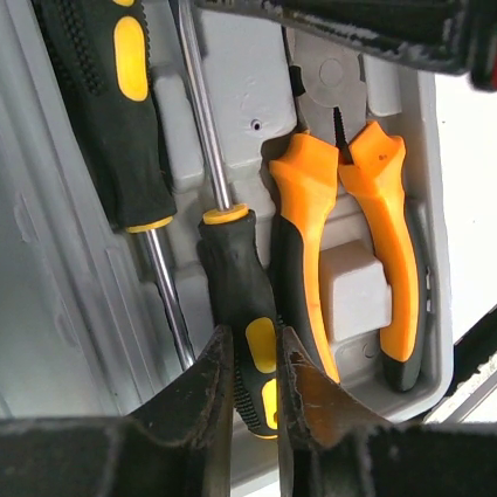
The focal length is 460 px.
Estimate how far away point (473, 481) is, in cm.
3.1
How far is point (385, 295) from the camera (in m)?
0.169
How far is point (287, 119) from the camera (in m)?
0.136
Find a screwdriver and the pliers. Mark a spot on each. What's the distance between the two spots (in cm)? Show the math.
Screwdriver: at (241, 295), depth: about 13.7 cm
Pliers: at (324, 69), depth: about 14.0 cm
Difference across the image: about 7.4 cm
Depth difference = 14.0 - 13.7 = 0.3 cm
Total distance = sqrt(difference across the image^2 + depth difference^2) = sqrt(7.4^2 + 0.3^2) = 7.4 cm
